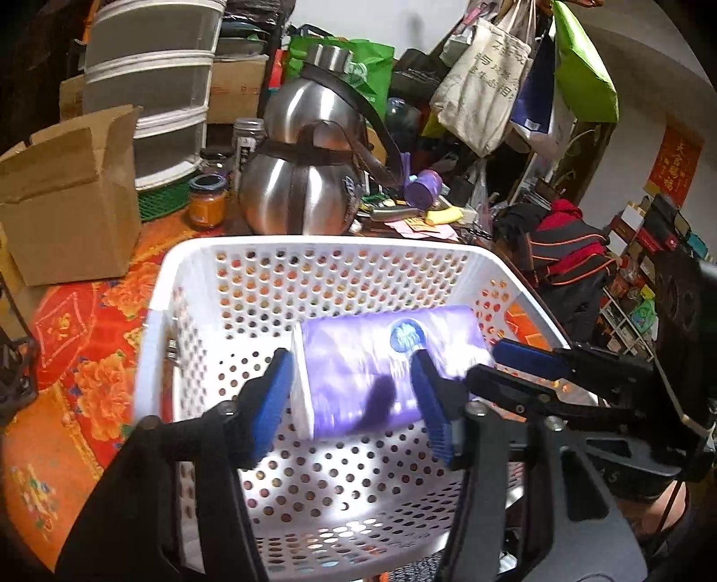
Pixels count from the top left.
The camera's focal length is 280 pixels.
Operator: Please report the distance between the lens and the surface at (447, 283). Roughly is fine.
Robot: About 285 mm.
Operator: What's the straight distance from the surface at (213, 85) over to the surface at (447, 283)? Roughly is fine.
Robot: About 782 mm.
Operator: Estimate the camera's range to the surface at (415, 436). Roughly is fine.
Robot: About 216 mm.
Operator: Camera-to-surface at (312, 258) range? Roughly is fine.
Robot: About 217 mm.
